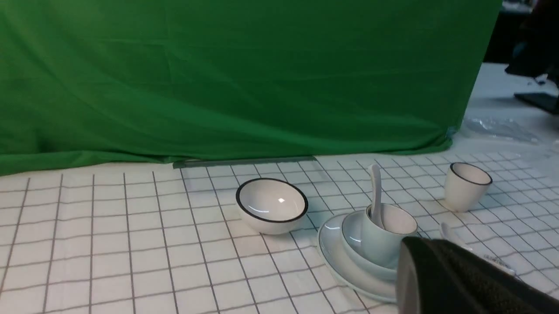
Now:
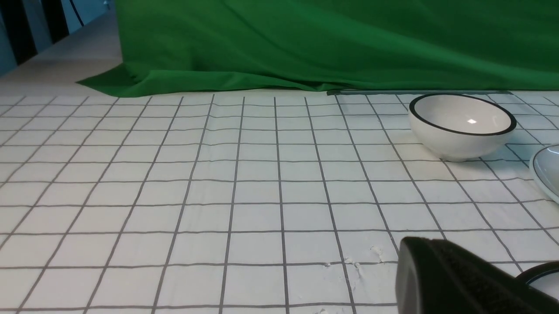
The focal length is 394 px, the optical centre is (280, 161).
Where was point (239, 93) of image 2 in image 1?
[88, 171]
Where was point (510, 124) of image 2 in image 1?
[304, 207]
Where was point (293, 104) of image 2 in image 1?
[142, 180]
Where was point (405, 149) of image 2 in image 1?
[235, 226]
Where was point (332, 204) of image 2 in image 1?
[176, 292]
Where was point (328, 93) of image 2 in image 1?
[174, 166]
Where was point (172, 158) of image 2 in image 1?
[26, 259]
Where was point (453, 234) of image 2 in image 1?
[263, 306]
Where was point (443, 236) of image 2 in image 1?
[256, 309]
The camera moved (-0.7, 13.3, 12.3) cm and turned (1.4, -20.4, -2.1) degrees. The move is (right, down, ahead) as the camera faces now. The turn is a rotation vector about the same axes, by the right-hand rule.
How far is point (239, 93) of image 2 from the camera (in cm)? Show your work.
In image 1: (88, 171)
Lens distortion: small
Without the rotation = (88, 171) rotated by (-1.4, 20.4, 2.1) degrees = (241, 175)
Shift in y = 175 - 93 = 82 px
Pixels from centre = 175 - 161 = 14 px
Depth = (focal length * move down - pixels from centre * move ahead) / shift = (394 * 13.3 - 14 * 12.3) / 82 = (5240.2 - 172.2) / 82 = 5068 / 82 = 61.8 cm
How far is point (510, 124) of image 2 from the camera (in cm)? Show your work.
In image 1: (304, 207)
Lens distortion: small
Without the rotation = (304, 207) rotated by (-1.4, 20.4, 2.1) degrees = (453, 225)
Shift in y = 225 - 124 = 101 px
Pixels from centre = 225 - 161 = 64 px
Depth = (focal length * move down - pixels from centre * move ahead) / shift = (394 * 13.3 - 64 * 12.3) / 101 = (5240.2 - 787.2) / 101 = 4453 / 101 = 44.1 cm
